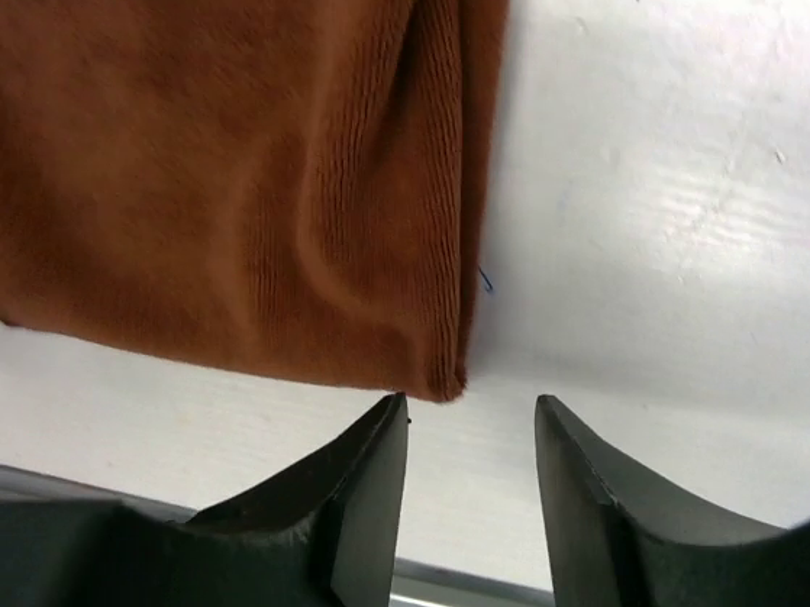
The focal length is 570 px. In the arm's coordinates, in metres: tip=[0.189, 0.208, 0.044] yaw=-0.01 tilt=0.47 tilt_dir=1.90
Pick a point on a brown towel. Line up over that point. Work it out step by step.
Brown towel: pixel (242, 165)
Spot straight below the gripper: (489, 351)
Offset right in the image ≈ -0.067 m
Offset up in the image ≈ 0.057 m
Image right, in the arm's axes = (cos(yaw), sin(yaw)) = (cos(-0.01), sin(-0.01)) = (1.000, -0.010)
Image up, in the arm's axes = (-sin(yaw), cos(yaw)) = (0.010, 1.000)
Move = offset right × image right + offset up × image up = -0.067 × (1.000, -0.010) + 0.057 × (0.010, 1.000) = (-0.066, 0.058) m
New position = tip + move = (0.189, 0.208) + (-0.066, 0.058) = (0.123, 0.266) m
Length of the move = √((-0.066)² + 0.058²) = 0.088 m
Lined up already (within 0.02 m)? 0.088 ≥ 0.02, so no
